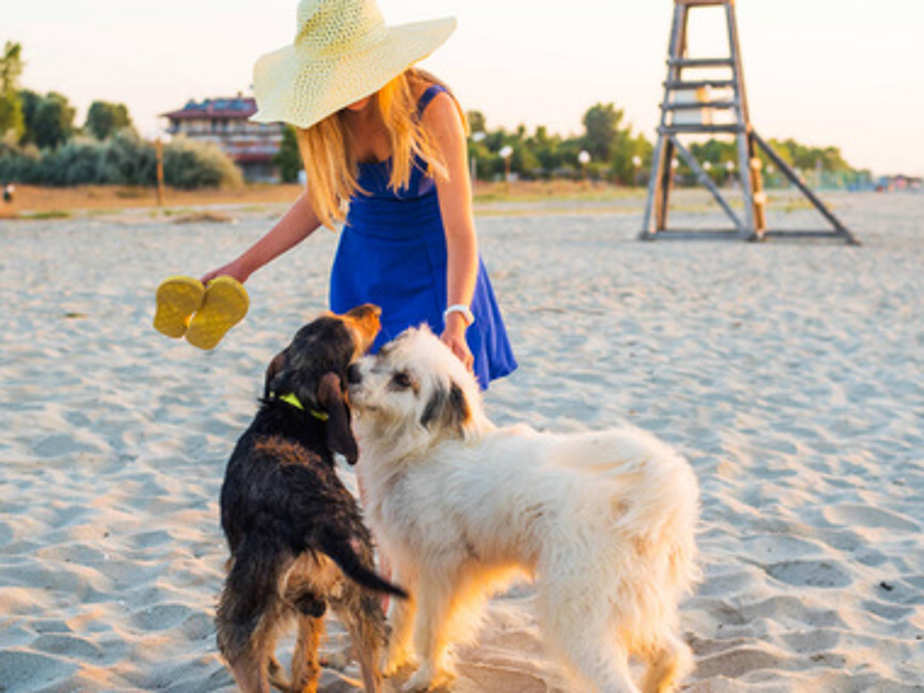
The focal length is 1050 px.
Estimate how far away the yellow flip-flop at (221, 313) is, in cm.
374.6
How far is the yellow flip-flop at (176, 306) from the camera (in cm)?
371.3
